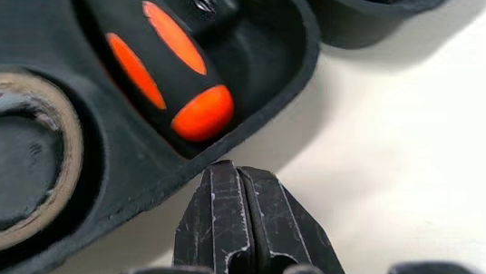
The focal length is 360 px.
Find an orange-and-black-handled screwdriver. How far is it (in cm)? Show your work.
Pixel: (188, 95)
Opposite edges: (115, 56), (174, 20)
Size in pixels = √((174 − 115)² + (56 − 20)²) = 69 px
Actual size ≈ 2.4 cm
Depth = focal length × actual size ÷ size in pixels = 360 × 2.4 ÷ 69 = 12.5 cm
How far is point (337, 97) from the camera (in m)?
0.137
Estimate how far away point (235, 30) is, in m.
0.143
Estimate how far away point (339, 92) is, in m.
0.138
